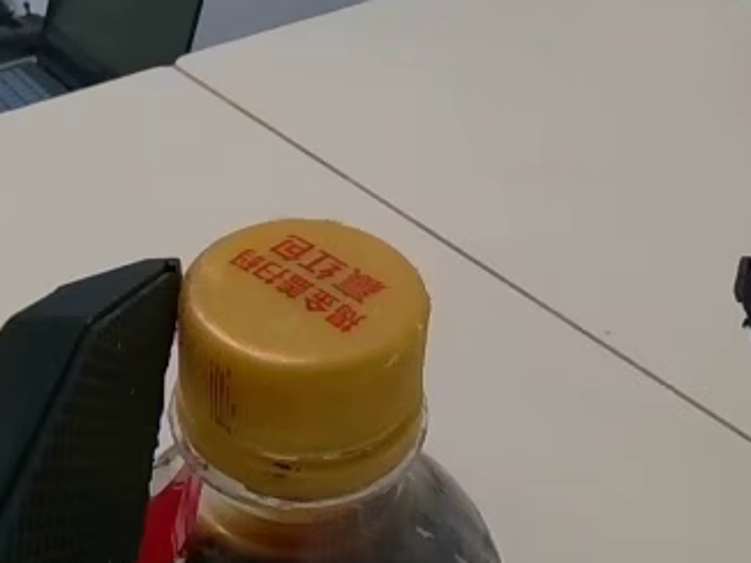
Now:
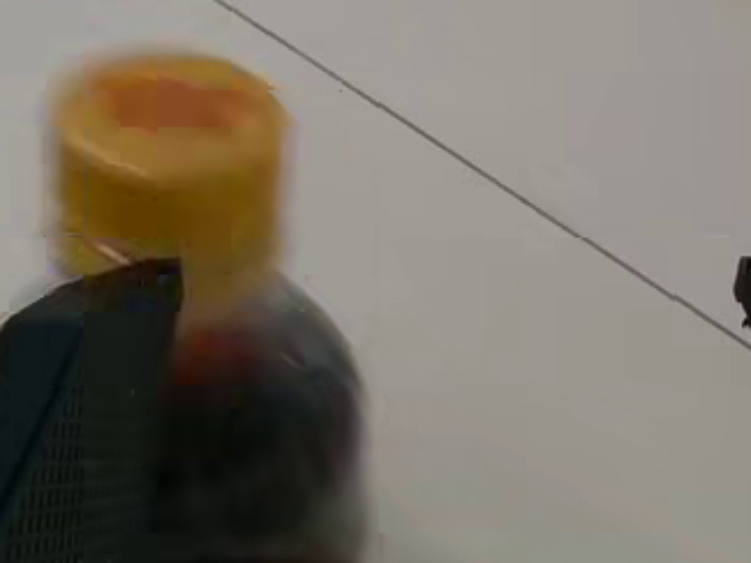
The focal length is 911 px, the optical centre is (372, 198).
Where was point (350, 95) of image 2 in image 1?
[405, 226]
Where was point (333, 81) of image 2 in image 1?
[387, 211]
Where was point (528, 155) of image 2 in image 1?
[592, 291]
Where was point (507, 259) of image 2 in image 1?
[582, 402]
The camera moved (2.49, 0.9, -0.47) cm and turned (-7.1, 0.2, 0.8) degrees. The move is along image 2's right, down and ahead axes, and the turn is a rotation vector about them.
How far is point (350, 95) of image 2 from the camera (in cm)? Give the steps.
In image 1: (405, 226)
Lens distortion: small
With the camera's turn undone = (405, 226) rotated by (7.1, -0.2, -0.8) degrees = (402, 112)
Disparity in x = 402 - 350 = 52 px
Pixels from centre = 402 - 372 = 30 px
Depth = (focal length * move right - pixels from centre * move ahead) / disparity = (911 * 2.49 - 30 * (-0.47)) / 52 = (2268.39 - (-14.1)) / 52 = 2282.49 / 52 = 43.9 cm
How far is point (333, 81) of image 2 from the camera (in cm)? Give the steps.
In image 1: (387, 211)
Lens distortion: small
With the camera's turn undone = (387, 211) rotated by (7.1, -0.2, -0.8) degrees = (383, 98)
Disparity in x = 383 - 333 = 50 px
Pixels from centre = 383 - 372 = 11 px
Depth = (focal length * move right - pixels from centre * move ahead) / disparity = (911 * 2.49 - 11 * (-0.47)) / 50 = (2268.39 - (-5.17)) / 50 = 2273.56 / 50 = 45.5 cm
